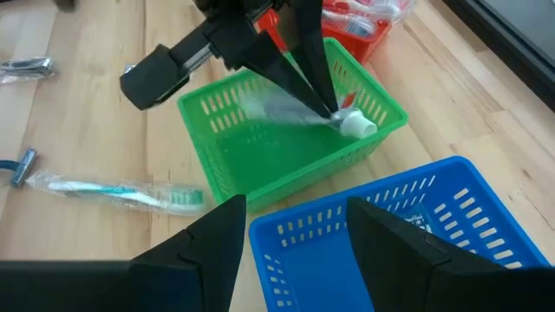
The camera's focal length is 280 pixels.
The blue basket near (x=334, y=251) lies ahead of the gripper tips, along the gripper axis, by 8 cm.
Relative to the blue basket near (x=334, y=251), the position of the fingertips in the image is higher.
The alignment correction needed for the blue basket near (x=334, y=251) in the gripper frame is 3 cm to the right and 9 cm down.
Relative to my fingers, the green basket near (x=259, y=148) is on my left.
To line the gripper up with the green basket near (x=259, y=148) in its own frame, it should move 3 cm to the left and 3 cm down.
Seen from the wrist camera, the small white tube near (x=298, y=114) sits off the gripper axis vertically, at 1 cm up.
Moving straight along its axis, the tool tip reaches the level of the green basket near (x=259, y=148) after 16 cm.
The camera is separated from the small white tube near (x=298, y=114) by 21 cm.
